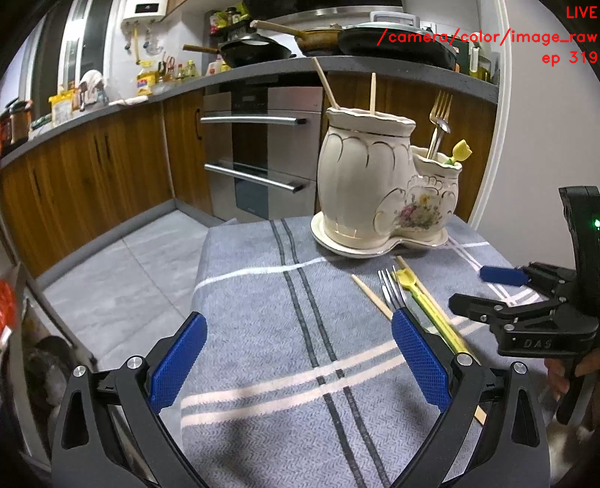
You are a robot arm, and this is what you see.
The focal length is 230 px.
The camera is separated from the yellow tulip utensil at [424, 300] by 0.196 meters.
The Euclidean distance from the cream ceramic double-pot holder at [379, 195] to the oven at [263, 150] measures 0.645 meters.
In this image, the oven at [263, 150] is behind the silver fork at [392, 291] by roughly 0.519 meters.
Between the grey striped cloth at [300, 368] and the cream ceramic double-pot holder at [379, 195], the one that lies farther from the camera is the cream ceramic double-pot holder.
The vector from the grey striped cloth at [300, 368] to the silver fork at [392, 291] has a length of 0.119 meters.
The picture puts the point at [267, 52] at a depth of 0.803 meters.
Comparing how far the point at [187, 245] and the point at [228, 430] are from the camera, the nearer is the point at [228, 430].
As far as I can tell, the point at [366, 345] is 0.165 meters from the camera.
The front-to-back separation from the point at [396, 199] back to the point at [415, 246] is 0.057 meters.
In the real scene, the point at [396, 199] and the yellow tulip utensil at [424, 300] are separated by 0.100 meters, point to point.
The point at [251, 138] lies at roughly 0.737 meters from the camera.
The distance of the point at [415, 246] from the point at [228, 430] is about 0.259 meters.
